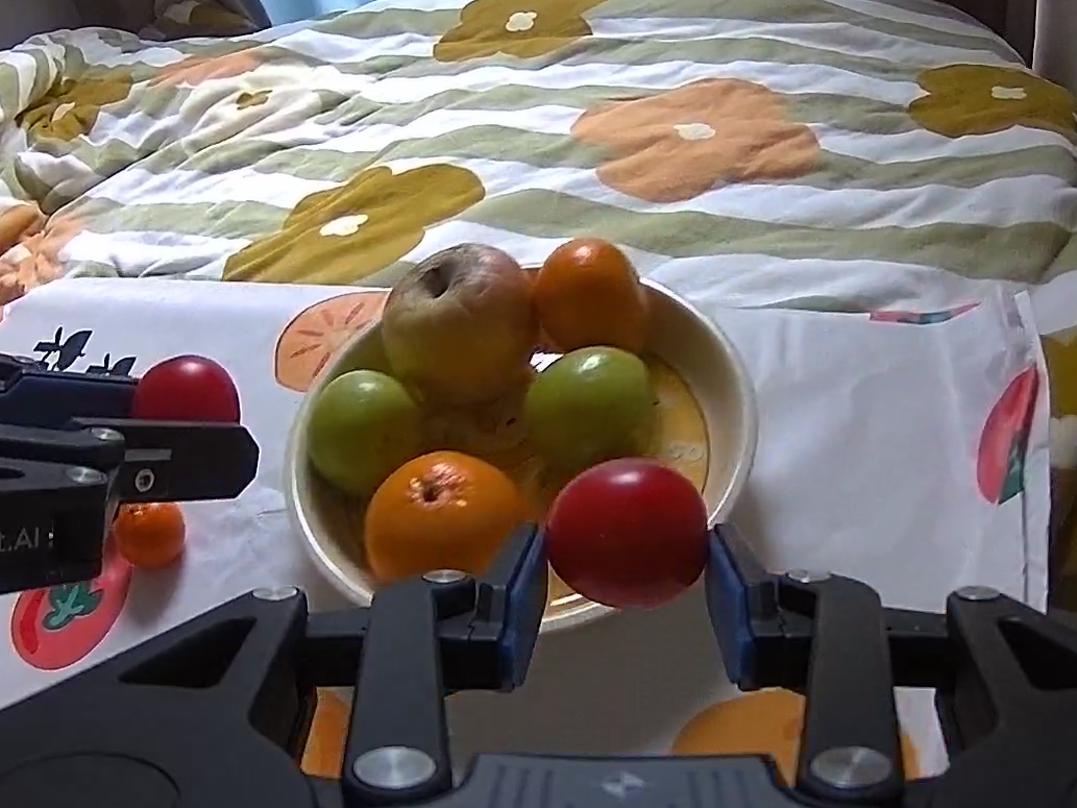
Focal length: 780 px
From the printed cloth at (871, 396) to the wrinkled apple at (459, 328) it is 18.9 cm.
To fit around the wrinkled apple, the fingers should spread 7.3 cm.
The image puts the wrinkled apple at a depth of 32.0 cm.
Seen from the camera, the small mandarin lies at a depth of 30.0 cm.
